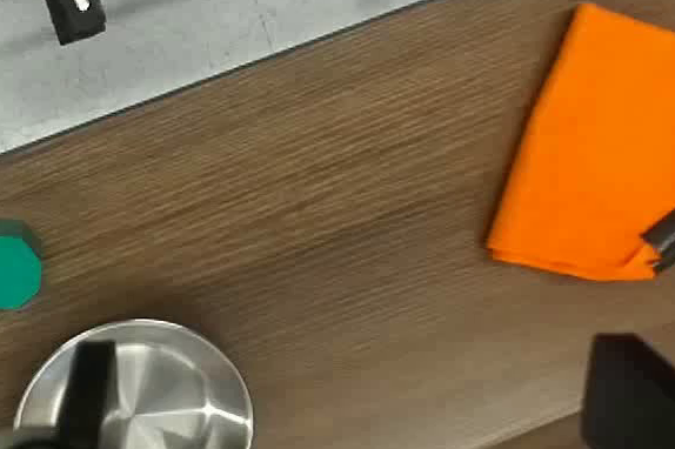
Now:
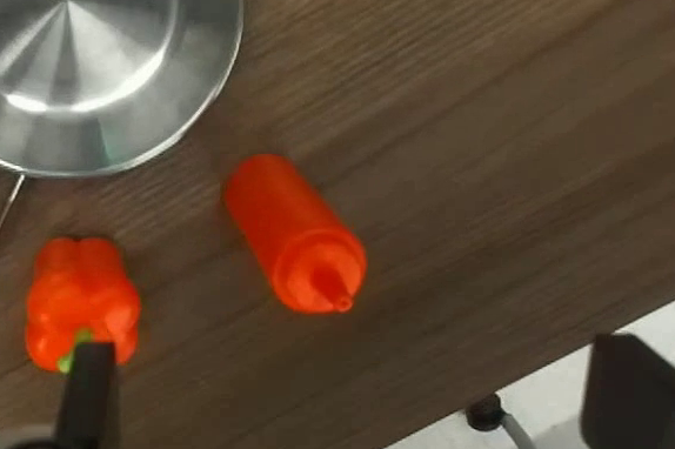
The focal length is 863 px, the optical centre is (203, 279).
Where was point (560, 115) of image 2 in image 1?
out of view
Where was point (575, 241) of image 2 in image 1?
out of view
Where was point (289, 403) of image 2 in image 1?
out of view
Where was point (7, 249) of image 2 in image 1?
out of view
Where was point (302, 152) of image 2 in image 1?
out of view
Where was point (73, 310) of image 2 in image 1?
out of view
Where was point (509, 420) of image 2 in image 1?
out of view
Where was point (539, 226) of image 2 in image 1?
out of view
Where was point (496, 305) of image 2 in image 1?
out of view
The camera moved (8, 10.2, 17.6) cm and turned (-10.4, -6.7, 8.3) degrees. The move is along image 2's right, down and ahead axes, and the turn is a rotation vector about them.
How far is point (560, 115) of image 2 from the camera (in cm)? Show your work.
Same point in image 1: out of view, so can't triangulate
Estimated depth: about 40.1 cm
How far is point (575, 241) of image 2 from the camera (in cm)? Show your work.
Same point in image 1: out of view, so can't triangulate
Estimated depth: about 43.1 cm
